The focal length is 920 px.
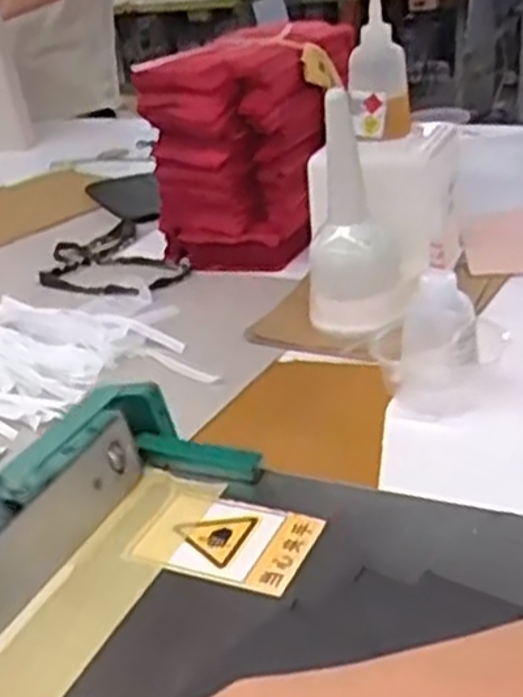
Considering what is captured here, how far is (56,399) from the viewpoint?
2.842 feet

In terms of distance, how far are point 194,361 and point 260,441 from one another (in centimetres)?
12.8

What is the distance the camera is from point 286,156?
107.3 cm

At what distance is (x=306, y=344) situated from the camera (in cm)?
94.9

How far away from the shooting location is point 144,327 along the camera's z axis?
0.953 m

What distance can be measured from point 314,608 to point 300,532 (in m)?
0.052

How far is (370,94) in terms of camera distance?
96.1cm

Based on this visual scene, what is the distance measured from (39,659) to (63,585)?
45mm

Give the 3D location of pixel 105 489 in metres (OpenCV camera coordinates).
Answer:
(-0.083, 0.075, 0.481)

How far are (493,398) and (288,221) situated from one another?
401mm

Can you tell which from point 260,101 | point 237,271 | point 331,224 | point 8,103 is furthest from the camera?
point 8,103

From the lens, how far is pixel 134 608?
414 millimetres

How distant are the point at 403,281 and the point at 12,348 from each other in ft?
1.346

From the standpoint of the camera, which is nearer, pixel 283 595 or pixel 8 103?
pixel 283 595

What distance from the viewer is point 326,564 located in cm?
43.2

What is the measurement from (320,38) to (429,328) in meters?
0.510

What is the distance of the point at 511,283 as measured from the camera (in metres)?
1.048

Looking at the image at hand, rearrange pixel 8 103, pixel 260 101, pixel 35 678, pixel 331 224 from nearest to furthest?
pixel 35 678, pixel 331 224, pixel 260 101, pixel 8 103

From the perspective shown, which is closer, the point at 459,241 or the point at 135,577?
the point at 135,577

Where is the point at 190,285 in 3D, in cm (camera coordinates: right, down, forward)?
(-8.4, -7.3, 108.6)

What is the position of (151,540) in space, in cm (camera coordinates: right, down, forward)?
(-5.6, 9.7, 45.8)

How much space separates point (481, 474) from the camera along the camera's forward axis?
2.612 feet

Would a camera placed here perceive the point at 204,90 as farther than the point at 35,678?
Yes
